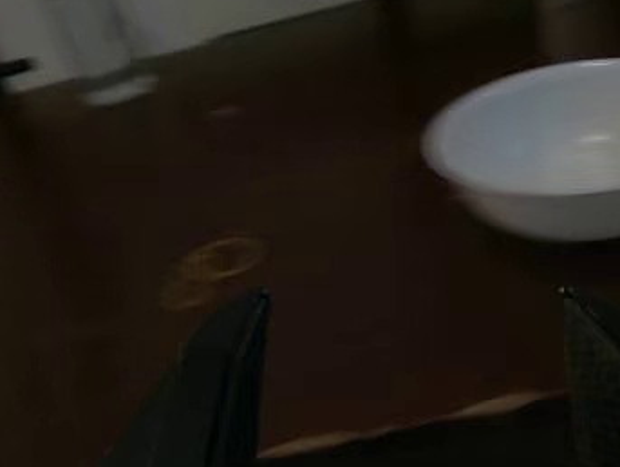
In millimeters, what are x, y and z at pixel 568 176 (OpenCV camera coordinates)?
(131, -29, 370)

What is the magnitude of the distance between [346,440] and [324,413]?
19 millimetres

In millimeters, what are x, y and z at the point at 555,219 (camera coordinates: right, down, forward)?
(105, -6, 314)

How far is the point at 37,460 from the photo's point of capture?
1.078ft

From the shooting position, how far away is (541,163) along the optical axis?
37.7cm

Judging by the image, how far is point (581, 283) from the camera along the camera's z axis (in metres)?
0.313

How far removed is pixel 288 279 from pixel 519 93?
160 millimetres

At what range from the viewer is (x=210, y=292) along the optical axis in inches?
15.64

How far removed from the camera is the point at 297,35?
788mm

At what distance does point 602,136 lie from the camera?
1.256 feet

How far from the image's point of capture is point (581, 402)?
99mm

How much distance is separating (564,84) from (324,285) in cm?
16.9

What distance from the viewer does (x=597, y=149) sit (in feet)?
1.244

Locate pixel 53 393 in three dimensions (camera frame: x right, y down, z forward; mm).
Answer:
(-124, 77, 365)

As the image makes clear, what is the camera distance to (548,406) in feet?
0.883

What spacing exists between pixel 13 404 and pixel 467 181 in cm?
24.3

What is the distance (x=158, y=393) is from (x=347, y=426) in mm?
211
